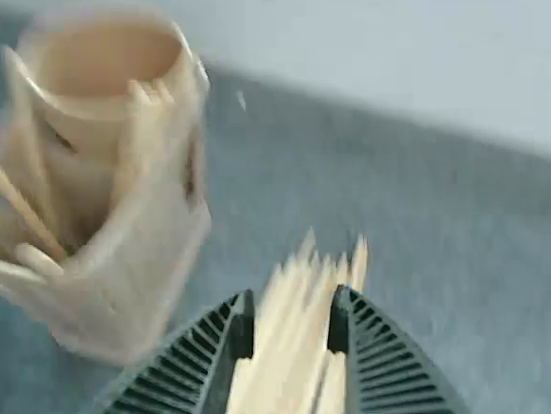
Guess how far pixel (270, 8) is from the lens. Measure in metres. -> The camera is 0.42 metres from pixel (270, 8).
In this image, is the wooden chopsticks at (285, 385) over 0.4 metres away from the camera? -> Nope.
For pixel (485, 44) and pixel (201, 42), which is farther from the camera? -> Pixel (201, 42) sits farther back.
Distance from camera: which is greater, pixel (450, 9) or pixel (229, 117)? -> pixel (229, 117)
Let me know the depth of pixel (474, 81). Measure in metres. -> It's 0.41 metres away.
